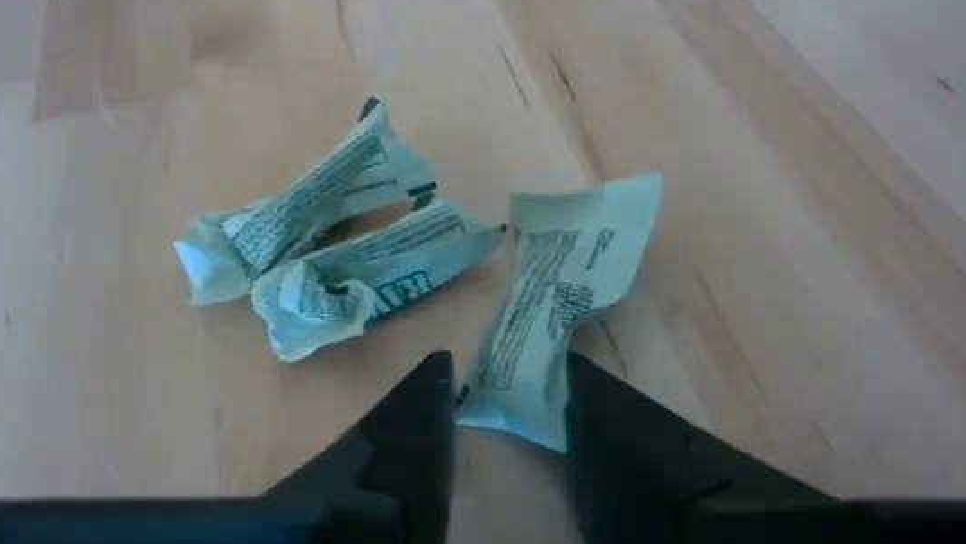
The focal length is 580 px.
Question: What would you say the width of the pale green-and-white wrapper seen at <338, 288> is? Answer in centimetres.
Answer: Approximately 1.6 centimetres.

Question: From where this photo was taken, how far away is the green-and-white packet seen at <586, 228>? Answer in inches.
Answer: Estimated at 4.4 inches.

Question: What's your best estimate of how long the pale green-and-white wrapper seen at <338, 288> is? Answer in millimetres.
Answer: About 48 millimetres.

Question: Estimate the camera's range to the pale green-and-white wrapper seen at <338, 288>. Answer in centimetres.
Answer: Approximately 11.1 centimetres.

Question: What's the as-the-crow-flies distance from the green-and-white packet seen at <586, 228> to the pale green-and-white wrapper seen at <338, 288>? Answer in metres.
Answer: Around 0.049 metres.

